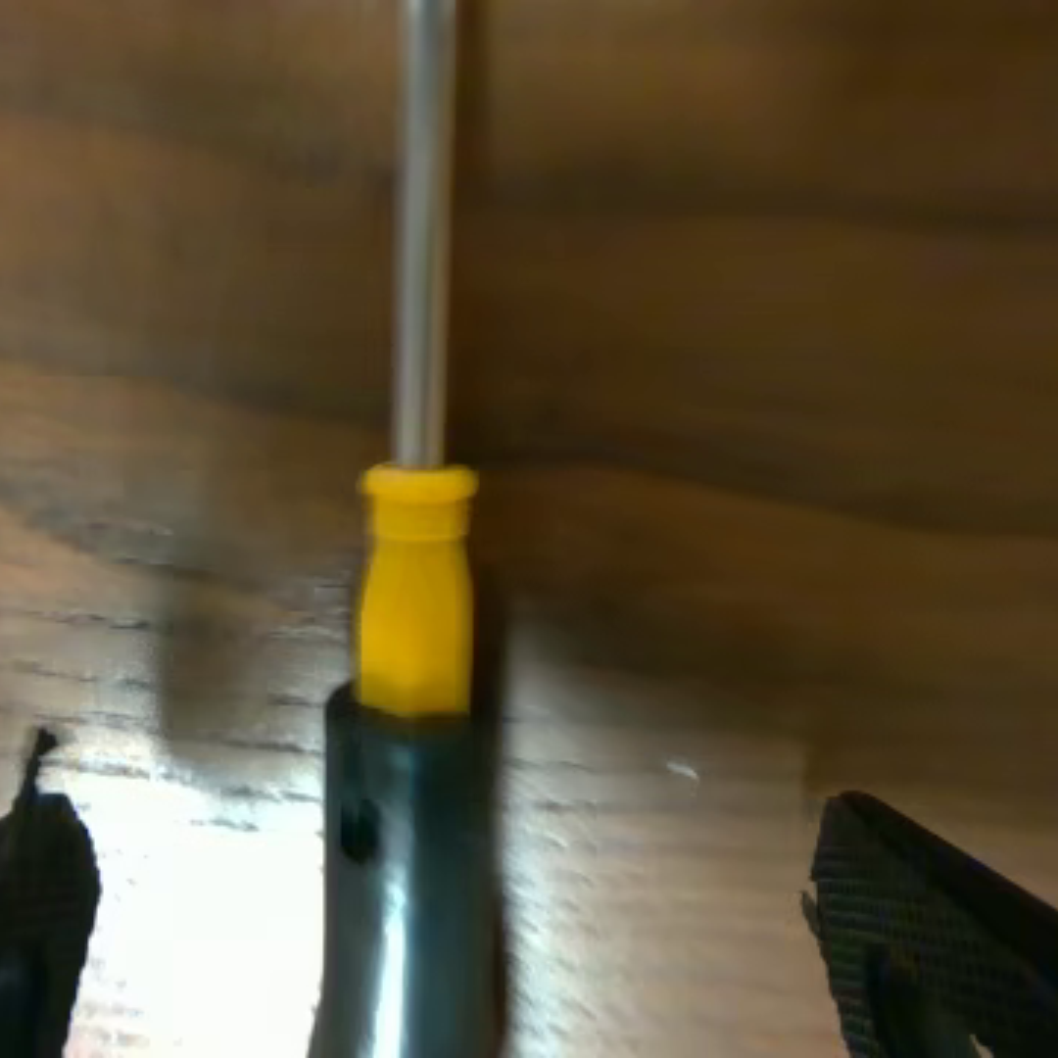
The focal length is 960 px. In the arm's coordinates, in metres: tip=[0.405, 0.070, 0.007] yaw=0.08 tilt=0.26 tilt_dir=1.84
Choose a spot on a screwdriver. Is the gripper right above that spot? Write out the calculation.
Screwdriver: pixel (409, 636)
Spot straight below the gripper: (445, 868)
Gap right in the picture ≈ -0.004 m
Gap up in the picture ≈ 0.023 m
Picture right, in the arm's axes = (cos(yaw), sin(yaw)) = (cos(0.08), sin(0.08)) = (0.997, 0.080)
Picture up, in the arm's axes = (-sin(yaw), cos(yaw)) = (-0.080, 0.997)
Move = gap right × picture right + gap up × picture up = -0.004 × (0.997, 0.080) + 0.023 × (-0.080, 0.997) = (-0.006, 0.023) m
Goal = tip + move = (0.405, 0.070) + (-0.006, 0.023) = (0.399, 0.093) m
Length of the move = √((-0.006)² + 0.023²) = 0.024 m
Lined up (within 0.02 m)? 0.024 ≥ 0.02, so no
